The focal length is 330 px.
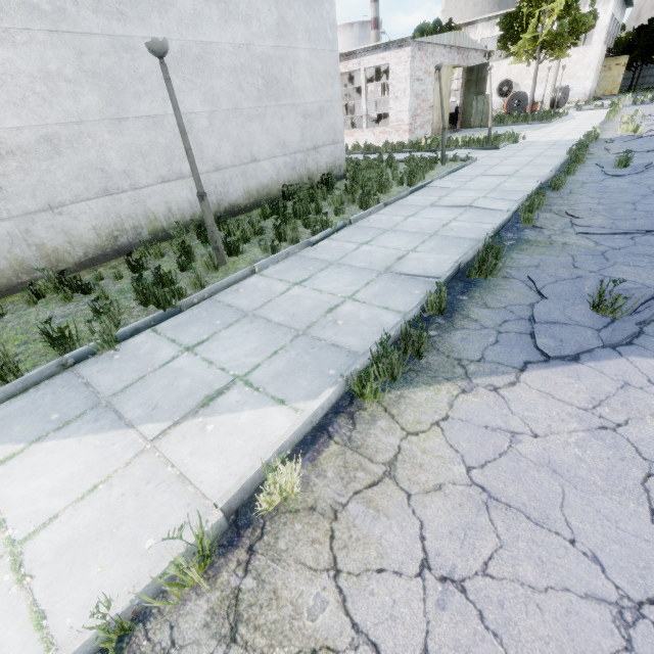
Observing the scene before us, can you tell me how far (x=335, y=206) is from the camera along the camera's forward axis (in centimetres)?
836

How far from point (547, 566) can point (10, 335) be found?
6.76 metres

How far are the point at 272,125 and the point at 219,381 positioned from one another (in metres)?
9.09

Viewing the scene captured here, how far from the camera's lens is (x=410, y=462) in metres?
2.47

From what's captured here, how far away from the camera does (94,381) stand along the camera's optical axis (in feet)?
12.2

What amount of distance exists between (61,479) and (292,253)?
486 centimetres

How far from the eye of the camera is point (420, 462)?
8.06 feet

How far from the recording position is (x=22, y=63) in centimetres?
554

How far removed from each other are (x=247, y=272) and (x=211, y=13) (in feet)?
22.1

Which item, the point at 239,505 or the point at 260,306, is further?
the point at 260,306

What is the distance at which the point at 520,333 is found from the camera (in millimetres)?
3623

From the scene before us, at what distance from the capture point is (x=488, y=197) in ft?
27.0

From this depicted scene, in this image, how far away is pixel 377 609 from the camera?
176 cm

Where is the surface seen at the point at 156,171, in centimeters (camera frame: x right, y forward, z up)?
(-395, 760, 362)

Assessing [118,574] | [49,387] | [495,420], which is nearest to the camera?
[118,574]

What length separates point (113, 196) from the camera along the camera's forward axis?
23.2 ft

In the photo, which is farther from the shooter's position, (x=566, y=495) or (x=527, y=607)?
(x=566, y=495)

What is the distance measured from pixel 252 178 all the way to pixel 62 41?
4644mm

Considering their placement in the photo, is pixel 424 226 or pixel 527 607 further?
pixel 424 226

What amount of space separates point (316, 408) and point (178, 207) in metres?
7.47

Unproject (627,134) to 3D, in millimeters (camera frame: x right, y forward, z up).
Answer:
(13474, 14641, 8624)

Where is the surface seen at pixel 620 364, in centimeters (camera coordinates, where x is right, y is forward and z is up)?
(277, 308, -35)

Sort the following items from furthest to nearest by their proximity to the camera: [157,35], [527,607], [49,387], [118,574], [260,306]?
1. [157,35]
2. [260,306]
3. [49,387]
4. [118,574]
5. [527,607]
